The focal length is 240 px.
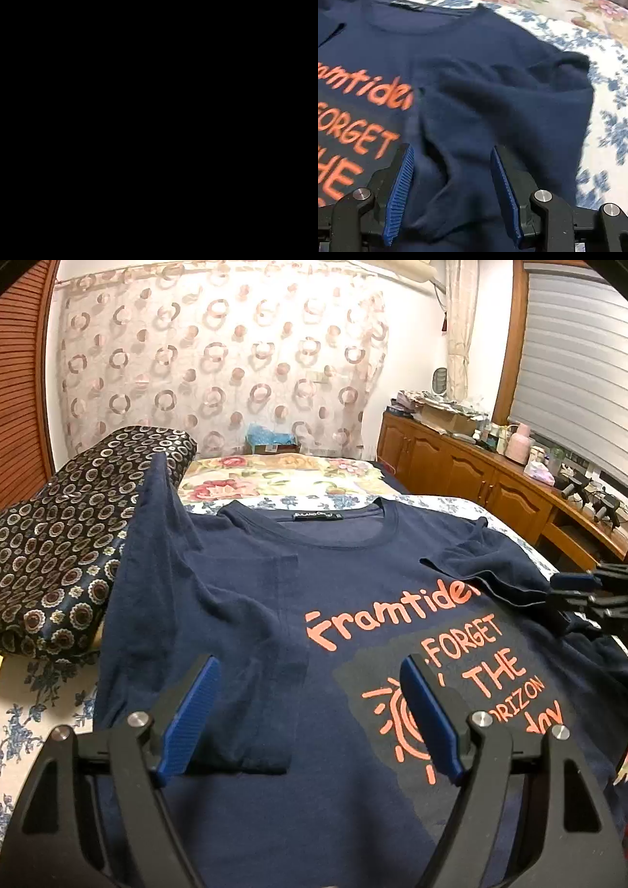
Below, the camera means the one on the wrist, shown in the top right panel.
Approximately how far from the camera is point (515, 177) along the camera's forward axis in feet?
0.308

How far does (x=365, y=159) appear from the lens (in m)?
0.170

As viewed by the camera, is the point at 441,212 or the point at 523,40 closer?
the point at 441,212

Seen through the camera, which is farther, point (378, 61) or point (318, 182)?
point (378, 61)

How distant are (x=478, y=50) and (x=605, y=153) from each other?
0.169 metres

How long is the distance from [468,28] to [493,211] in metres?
0.210

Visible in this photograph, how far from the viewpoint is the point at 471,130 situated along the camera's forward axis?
0.614 feet

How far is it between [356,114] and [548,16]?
95.6 centimetres

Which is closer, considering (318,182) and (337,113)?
(318,182)

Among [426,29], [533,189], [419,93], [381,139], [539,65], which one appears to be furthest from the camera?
[426,29]

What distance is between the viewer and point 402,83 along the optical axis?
0.214 m

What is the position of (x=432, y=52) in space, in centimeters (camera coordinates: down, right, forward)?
(-7.8, -4.3, 24.1)

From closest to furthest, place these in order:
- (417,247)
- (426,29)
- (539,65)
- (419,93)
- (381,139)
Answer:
(417,247), (381,139), (419,93), (539,65), (426,29)

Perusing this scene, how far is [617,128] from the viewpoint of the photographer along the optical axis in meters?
0.213

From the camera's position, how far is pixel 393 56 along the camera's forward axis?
239 mm

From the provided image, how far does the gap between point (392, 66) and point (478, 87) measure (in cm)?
9.7

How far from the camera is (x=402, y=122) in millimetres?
191

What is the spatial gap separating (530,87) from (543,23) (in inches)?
6.57

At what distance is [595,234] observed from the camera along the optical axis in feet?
0.235

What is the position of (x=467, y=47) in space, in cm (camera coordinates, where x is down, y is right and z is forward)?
(-8.6, -0.6, 24.6)

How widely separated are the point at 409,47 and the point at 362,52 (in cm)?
5.6

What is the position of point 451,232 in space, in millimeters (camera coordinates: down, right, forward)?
(69, -13, 142)

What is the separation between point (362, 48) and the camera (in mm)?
245
